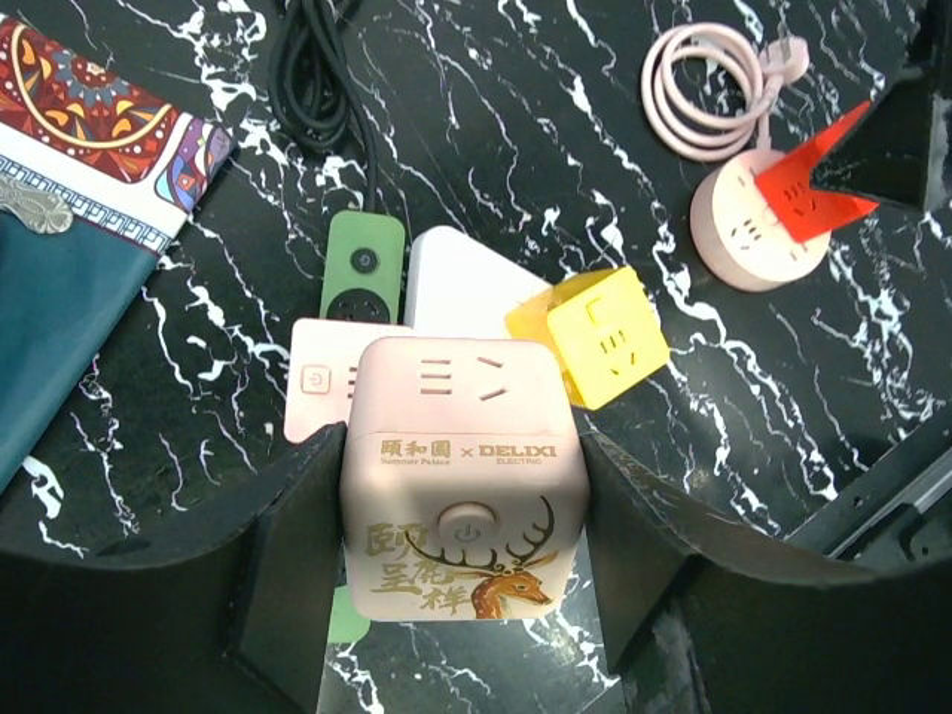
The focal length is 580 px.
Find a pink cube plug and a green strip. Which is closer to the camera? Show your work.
Pink cube plug: pixel (463, 448), depth ≈ 12.8 cm
Green strip: pixel (360, 268), depth ≈ 34.7 cm
Comparison: 12.8 < 34.7
Closer: pink cube plug
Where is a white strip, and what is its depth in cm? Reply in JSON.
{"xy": [454, 274], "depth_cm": 34.2}
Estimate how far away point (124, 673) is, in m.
0.07
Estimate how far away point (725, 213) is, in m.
0.41
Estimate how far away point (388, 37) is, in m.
0.40
